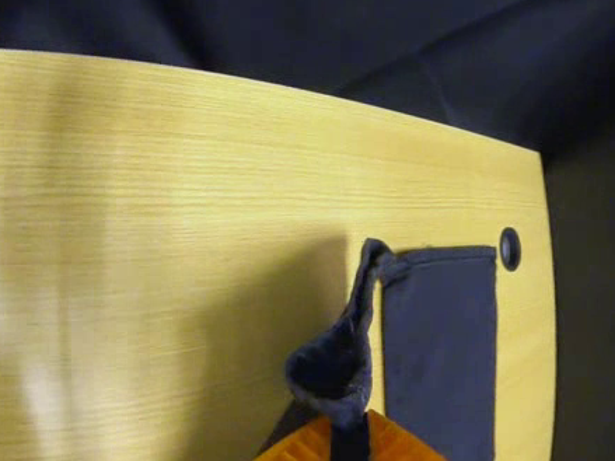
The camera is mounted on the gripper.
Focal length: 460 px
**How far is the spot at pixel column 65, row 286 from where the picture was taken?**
The camera is 20.7 cm from the spot at pixel column 65, row 286.

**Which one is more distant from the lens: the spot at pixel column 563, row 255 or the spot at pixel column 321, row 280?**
The spot at pixel column 563, row 255.

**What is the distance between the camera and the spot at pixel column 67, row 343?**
It's roughly 20.5 cm from the lens.

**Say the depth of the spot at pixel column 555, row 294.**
Approximately 56.8 cm.

